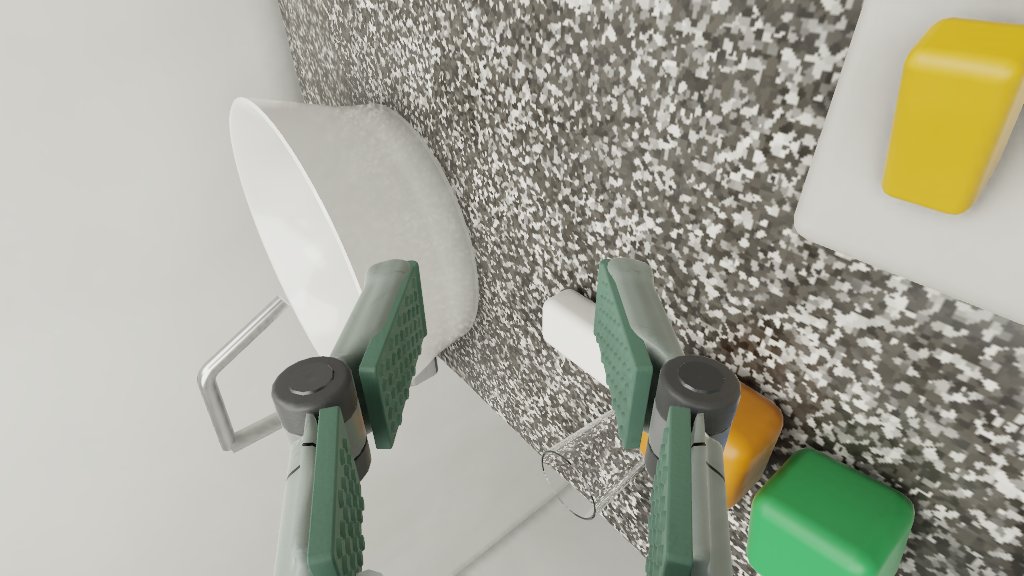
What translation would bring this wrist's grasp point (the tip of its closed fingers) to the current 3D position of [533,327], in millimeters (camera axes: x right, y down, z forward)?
(21, 28, 362)

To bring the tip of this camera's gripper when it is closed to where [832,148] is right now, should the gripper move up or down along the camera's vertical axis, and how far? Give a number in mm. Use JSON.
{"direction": "up", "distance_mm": 53}

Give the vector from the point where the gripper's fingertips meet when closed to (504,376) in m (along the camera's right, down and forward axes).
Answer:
(-0.008, 0.090, 0.455)

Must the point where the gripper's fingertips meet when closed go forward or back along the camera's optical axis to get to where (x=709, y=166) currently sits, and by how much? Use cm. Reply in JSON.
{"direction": "forward", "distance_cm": 14.8}

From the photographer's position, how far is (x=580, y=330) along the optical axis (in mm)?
381

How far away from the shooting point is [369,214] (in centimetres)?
45.0

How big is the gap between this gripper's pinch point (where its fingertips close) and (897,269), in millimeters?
123

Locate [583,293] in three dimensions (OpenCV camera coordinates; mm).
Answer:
(56, 4, 416)

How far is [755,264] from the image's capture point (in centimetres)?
28.5

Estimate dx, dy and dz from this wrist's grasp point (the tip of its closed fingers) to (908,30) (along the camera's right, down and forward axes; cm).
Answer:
(10.4, -7.6, 0.1)

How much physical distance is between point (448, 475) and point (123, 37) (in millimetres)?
1183

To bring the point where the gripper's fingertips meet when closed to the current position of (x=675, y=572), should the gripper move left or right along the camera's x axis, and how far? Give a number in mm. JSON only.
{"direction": "right", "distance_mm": 23}

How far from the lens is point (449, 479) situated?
144.7cm

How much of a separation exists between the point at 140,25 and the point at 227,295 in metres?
0.378

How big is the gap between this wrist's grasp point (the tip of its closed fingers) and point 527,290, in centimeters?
34.5

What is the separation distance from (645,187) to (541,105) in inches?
3.96

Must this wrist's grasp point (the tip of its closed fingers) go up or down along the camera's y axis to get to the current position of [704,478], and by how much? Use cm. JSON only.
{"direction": "down", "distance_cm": 2.0}

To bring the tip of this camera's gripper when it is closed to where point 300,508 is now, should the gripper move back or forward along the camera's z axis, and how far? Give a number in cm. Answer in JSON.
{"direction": "back", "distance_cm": 5.7}

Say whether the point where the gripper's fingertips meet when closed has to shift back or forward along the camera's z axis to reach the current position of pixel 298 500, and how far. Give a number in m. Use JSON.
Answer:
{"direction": "back", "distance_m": 0.056}

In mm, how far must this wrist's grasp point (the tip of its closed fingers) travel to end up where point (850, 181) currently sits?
116
